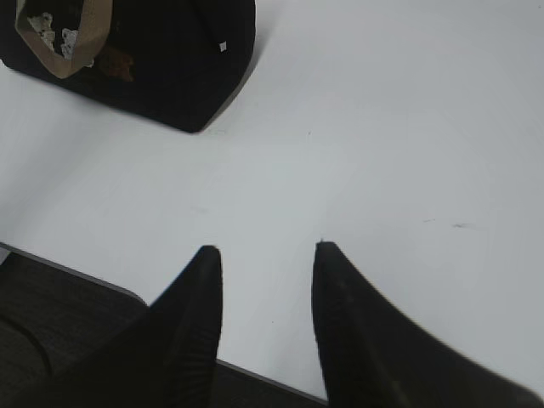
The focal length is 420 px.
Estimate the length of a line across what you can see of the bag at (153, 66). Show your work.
Actual span ≈ 27.8 cm
Edges: (6, 66), (249, 66)
Span in pixels = 249 − 6 = 243 px
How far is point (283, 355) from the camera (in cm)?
31.4
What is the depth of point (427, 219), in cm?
38.6
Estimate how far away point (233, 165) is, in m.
0.415
